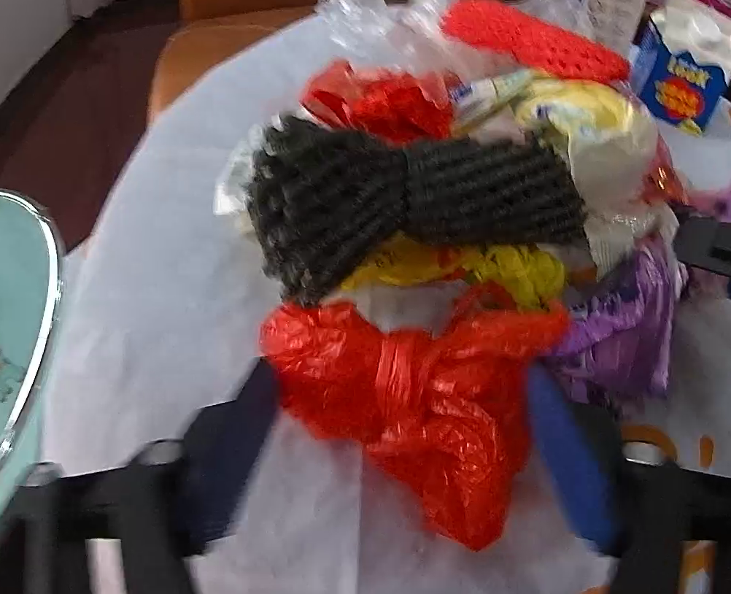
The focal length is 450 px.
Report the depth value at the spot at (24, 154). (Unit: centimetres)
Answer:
122.4 cm
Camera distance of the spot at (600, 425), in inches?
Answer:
3.2 in
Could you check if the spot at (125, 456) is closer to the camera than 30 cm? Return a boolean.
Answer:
True
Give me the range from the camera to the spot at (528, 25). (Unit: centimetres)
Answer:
20.2 cm
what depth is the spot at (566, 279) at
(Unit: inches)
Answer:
6.7 in
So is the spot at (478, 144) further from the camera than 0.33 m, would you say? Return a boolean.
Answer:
False
